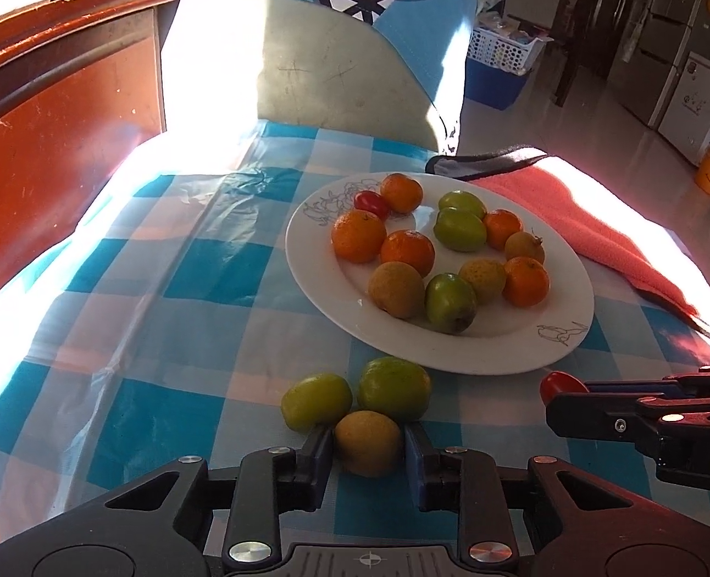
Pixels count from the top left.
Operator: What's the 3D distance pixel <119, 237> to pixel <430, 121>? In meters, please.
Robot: Roughly 0.310m
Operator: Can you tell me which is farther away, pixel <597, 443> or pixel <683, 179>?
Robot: Pixel <683, 179>
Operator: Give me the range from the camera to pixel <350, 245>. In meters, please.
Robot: Roughly 0.239m
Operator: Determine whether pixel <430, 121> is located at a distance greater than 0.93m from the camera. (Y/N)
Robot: N
